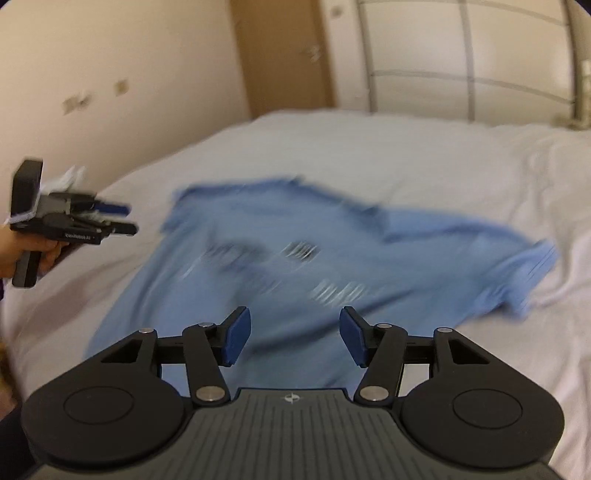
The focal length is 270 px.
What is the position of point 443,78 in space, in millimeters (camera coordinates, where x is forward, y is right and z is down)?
(1327, 953, -1094)

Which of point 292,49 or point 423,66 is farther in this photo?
point 292,49

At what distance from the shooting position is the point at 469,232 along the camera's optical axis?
288 mm

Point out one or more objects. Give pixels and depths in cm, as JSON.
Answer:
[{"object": "white bed", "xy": [369, 148], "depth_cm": 54.5}, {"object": "light-blue T-shirt", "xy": [296, 259], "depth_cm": 27.4}]

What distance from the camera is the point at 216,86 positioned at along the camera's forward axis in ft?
6.577

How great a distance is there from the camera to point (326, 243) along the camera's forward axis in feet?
0.969

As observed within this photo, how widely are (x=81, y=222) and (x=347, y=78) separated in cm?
207.3

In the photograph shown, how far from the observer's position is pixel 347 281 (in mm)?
242

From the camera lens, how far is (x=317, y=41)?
166.0 cm

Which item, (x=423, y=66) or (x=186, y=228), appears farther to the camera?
(x=423, y=66)

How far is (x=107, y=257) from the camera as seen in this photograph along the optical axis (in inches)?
11.90

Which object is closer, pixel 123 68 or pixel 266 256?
pixel 266 256

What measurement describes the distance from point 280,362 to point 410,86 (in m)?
1.909

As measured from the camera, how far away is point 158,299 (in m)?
0.226

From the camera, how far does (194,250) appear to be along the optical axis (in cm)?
28.4

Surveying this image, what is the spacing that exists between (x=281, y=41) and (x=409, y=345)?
7.889ft

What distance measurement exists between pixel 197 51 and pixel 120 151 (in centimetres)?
103.3

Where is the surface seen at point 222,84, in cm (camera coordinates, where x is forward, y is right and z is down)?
(204.6, -61.5, -144.6)
